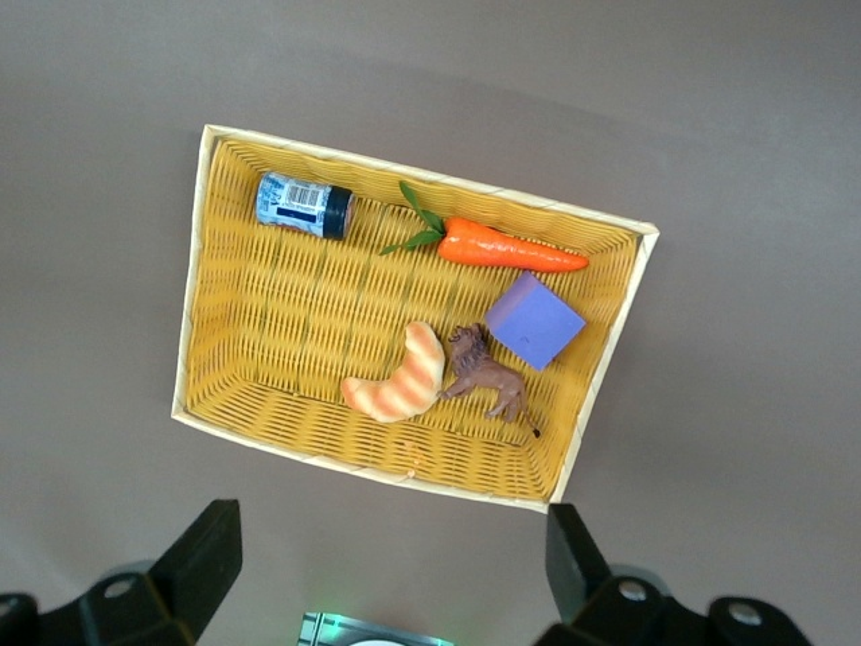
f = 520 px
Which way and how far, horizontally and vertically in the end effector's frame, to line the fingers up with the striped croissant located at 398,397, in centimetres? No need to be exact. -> Move the gripper 2 centimetres left and 5 centimetres down.
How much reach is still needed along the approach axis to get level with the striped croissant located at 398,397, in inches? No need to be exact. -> Around 14 inches to go.
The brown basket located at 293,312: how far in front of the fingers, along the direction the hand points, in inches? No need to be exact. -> That'd be 15 inches.
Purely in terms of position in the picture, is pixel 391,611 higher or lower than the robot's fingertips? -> Pixel 391,611 is lower in the picture.
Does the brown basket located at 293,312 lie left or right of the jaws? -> Left!
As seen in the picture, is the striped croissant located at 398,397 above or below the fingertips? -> In the picture, the striped croissant located at 398,397 is above the fingertips.
